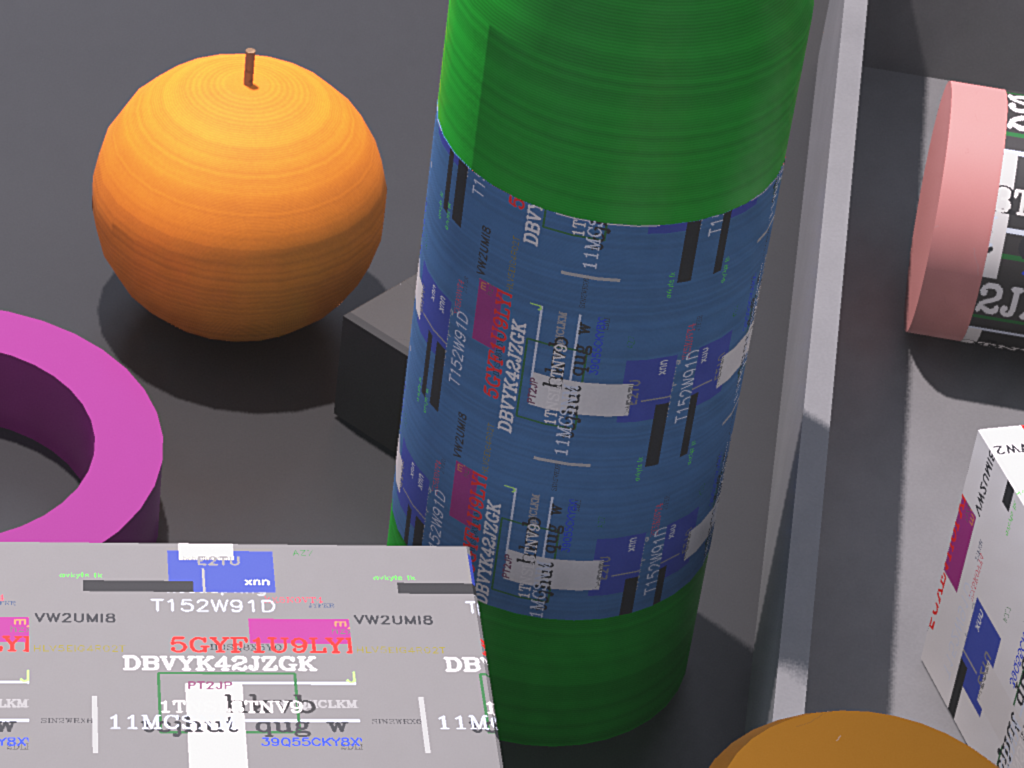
Could you estimate how far the surface at 598,593 is from the camera in centimeters?
74.7 centimeters
For my depth test, please say which of the surface at 509,184 and the surface at 954,287 is the farther object.
the surface at 954,287
Tell me the distance from the viewpoint to the surface at 422,161. Report lengths in centimeters.
96.2 centimeters
Depth estimate for the surface at 634,234, please. Report lengths in centimeters.
68.5 centimeters
At what distance from the camera does the surface at 521,437 appear in centimeters?
72.1 centimeters
Depth of the surface at 826,657 from the viewer in centimeters?
80.6 centimeters
